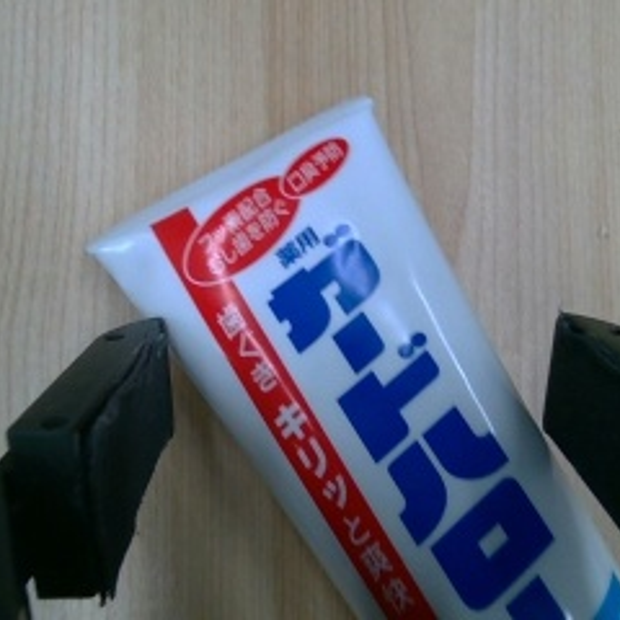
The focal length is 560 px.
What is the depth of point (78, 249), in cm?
11.2
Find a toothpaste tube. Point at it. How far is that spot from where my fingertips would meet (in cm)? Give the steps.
Where the fingertips would meet: pixel (358, 342), depth ~ 11.2 cm
Toothpaste tube: pixel (375, 388), depth ~ 8.7 cm
Ahead = object depth - fingertip depth = 8.7 - 11.2 = -2.5 cm
Right of the fingertips ~ 0.1 cm
Down from the fingertips ~ 0.6 cm
Total distance = sqrt(ahead**2 + right**2 + down**2) = sqrt((-2.5)**2 + 0.1**2 + 0.6**2) = 2.6 cm
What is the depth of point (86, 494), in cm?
6.1
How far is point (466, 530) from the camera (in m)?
0.102
